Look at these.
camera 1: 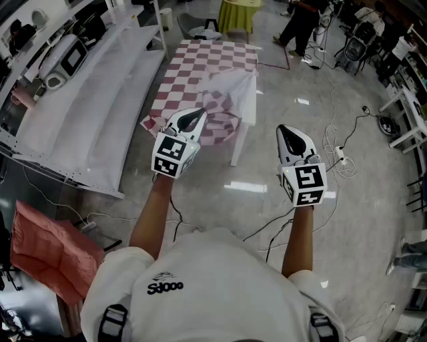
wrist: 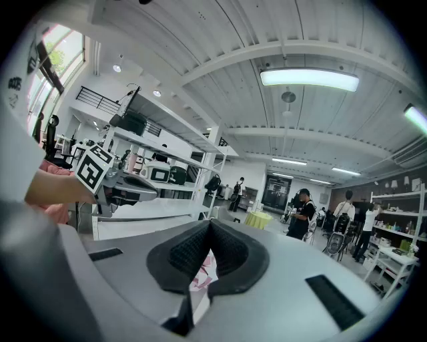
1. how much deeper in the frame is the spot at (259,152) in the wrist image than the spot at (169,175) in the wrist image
About 2.84m further away.
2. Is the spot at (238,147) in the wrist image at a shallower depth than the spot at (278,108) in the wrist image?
Nope.
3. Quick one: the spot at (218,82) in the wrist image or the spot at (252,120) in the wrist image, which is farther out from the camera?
Farther: the spot at (252,120) in the wrist image
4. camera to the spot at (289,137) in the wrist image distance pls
The depth is 2.07m.
